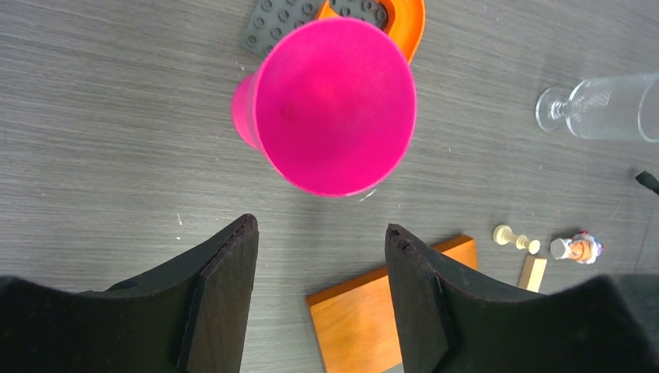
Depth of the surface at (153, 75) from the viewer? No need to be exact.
~27 cm
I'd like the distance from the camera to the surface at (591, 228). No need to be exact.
~51 cm
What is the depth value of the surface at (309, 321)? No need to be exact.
~37 cm
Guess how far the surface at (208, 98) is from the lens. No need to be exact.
~29 cm
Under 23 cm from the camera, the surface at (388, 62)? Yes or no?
yes
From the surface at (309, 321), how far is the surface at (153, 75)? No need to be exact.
~28 cm
